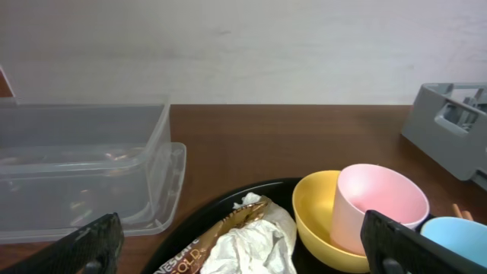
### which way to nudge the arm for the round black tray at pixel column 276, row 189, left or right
Right.

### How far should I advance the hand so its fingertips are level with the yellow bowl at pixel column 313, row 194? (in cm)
17.2 centimeters.

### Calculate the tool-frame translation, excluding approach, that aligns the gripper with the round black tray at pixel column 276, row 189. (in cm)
4.5 centimeters to the right, 14.0 centimeters down.

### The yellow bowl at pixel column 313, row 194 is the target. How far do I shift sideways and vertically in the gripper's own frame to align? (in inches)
3.4 inches to the right, 4.9 inches down.

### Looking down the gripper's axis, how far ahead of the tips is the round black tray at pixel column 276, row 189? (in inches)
8.0 inches.

